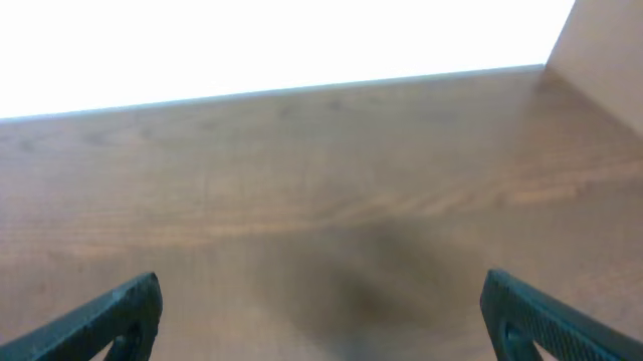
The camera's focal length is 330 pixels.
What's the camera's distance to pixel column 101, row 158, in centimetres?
Approximately 51.3 centimetres.
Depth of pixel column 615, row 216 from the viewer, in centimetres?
I'd say 39.5 centimetres.
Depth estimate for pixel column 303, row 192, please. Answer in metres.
Maybe 0.445 metres.
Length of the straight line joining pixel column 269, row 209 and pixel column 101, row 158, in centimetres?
Roughly 30.1 centimetres.
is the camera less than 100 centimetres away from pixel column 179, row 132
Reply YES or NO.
YES
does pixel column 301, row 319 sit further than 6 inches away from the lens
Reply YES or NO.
YES
